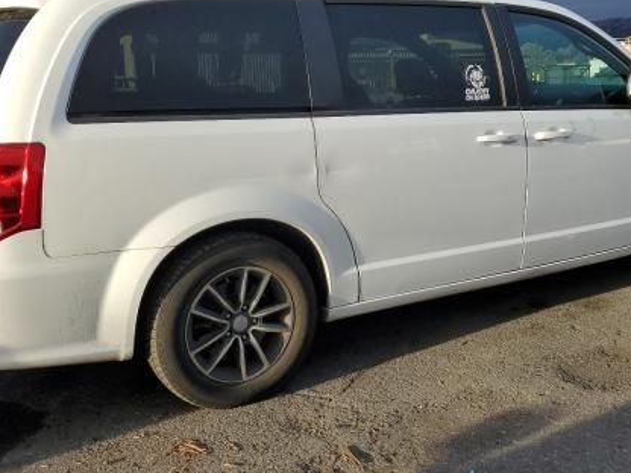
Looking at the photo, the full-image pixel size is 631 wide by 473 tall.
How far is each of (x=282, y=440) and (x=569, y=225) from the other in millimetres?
2180

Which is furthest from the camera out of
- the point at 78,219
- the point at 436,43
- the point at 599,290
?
the point at 599,290

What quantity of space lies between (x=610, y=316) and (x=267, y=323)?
2222mm

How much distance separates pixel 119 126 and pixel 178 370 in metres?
1.07

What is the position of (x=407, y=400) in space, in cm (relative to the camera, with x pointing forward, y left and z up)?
(389, -42, -75)

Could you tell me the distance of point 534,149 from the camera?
4.49 metres

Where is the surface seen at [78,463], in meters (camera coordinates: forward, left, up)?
(3.44, 0.95, -0.91)

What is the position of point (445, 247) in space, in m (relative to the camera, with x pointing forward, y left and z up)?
(4.29, -0.66, -0.06)

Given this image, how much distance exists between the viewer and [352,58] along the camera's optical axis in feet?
13.2

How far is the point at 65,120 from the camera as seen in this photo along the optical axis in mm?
3334

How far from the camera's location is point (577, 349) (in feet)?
14.5

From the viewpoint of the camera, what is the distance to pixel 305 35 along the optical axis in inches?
153

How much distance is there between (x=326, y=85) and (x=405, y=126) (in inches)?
17.7

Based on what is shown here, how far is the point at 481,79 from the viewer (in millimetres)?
4403

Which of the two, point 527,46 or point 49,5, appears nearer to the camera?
point 49,5

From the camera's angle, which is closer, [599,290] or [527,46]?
[527,46]

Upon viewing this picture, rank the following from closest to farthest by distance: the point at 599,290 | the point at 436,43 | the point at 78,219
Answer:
the point at 78,219, the point at 436,43, the point at 599,290

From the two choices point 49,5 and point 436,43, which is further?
point 436,43

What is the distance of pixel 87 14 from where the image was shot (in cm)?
346

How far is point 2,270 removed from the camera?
130 inches

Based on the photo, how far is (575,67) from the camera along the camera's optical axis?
4870 mm

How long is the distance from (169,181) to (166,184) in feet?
0.06

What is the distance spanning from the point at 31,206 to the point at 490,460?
2037 millimetres
